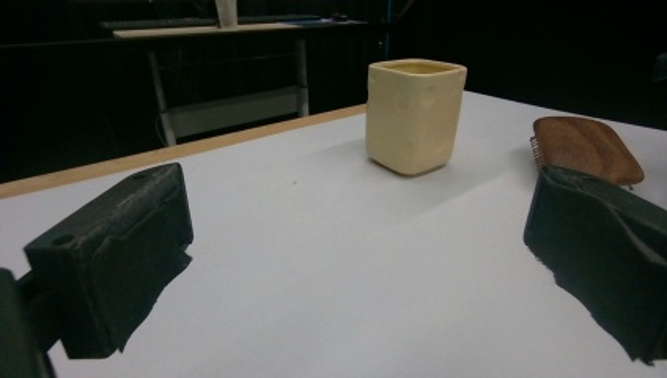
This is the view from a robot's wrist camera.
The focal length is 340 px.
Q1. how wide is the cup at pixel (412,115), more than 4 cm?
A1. Yes

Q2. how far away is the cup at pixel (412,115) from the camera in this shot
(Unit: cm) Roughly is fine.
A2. 34 cm

